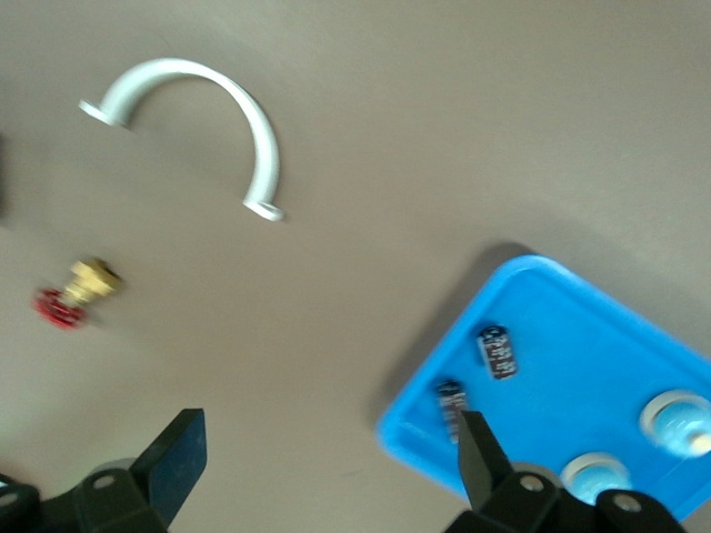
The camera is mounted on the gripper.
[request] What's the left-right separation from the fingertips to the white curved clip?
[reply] Should be 7.3in to the left.
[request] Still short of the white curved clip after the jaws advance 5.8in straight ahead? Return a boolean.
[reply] True
